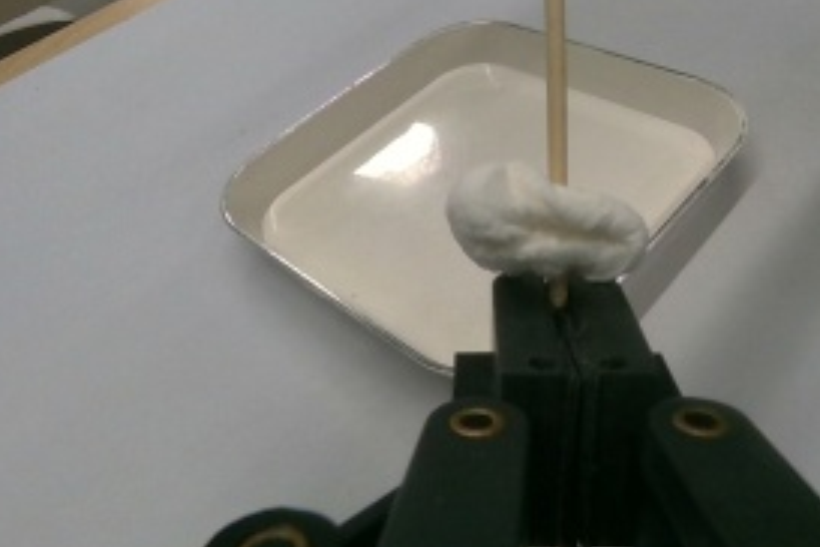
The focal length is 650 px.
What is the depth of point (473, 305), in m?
0.210
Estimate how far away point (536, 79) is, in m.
0.285
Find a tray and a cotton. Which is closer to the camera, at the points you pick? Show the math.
Tray: pixel (334, 196), depth ≈ 25.5 cm
Cotton: pixel (530, 226), depth ≈ 9.8 cm
Depths: 9.8 < 25.5
Closer: cotton
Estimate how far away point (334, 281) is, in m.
0.226
